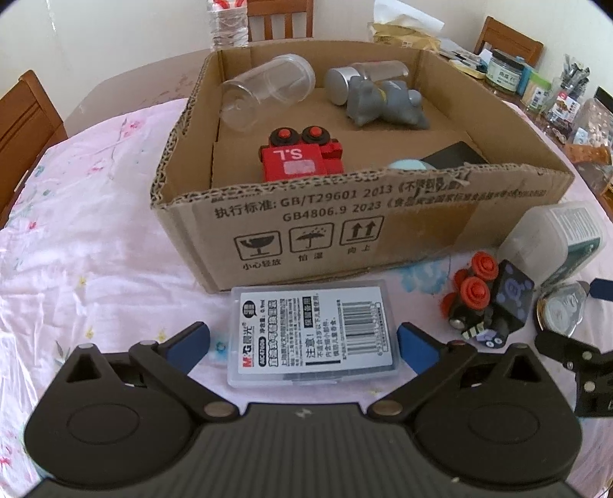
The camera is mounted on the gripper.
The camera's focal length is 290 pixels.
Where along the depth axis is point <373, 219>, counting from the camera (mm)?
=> 125 mm.
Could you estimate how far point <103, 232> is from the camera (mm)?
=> 181 mm.
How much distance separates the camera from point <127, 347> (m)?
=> 0.138 m.
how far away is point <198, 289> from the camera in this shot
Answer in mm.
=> 161 mm.
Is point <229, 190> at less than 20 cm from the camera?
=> Yes.
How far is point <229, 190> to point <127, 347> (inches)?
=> 4.5 in.
